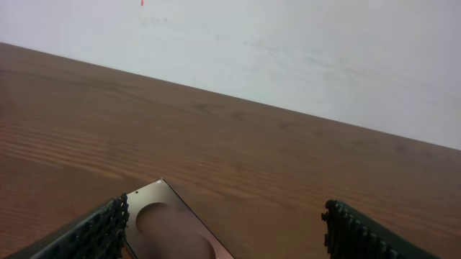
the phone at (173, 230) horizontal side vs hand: left
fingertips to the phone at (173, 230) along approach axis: 4.2 in
